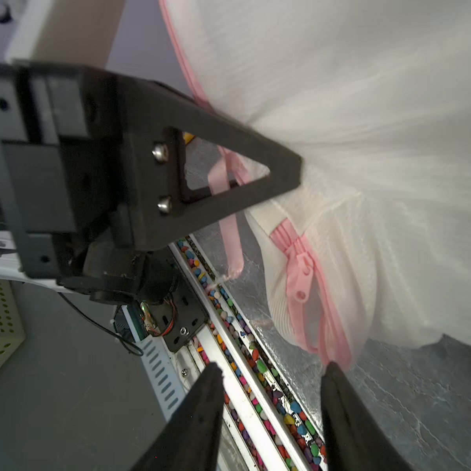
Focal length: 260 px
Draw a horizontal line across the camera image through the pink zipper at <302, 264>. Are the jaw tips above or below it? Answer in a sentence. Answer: The jaw tips appear below the pink zipper at <302, 264> in the camera image.
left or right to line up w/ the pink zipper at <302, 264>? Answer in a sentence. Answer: To center on the pink zipper at <302, 264>, the arm must translate right.
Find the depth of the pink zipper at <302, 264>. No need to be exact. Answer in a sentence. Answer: The pink zipper at <302, 264> appears at a camera distance of 13 centimeters.
